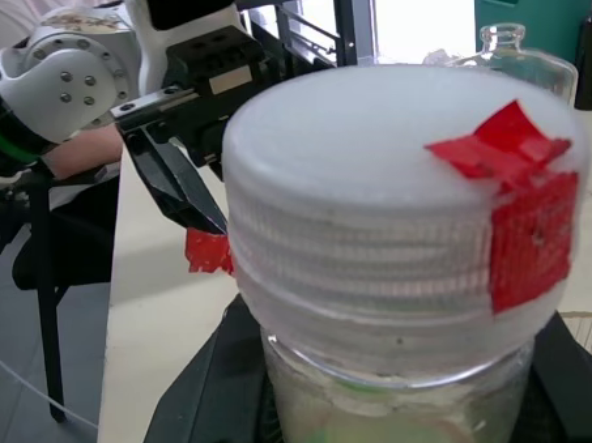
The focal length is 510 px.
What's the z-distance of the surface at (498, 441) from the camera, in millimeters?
62 millimeters

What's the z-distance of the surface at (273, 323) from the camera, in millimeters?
58 millimeters

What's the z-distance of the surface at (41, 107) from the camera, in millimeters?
283 millimeters

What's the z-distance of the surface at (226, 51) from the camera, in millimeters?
215 millimeters

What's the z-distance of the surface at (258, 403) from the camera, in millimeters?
60 millimeters

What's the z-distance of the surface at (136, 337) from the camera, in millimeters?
344 millimeters

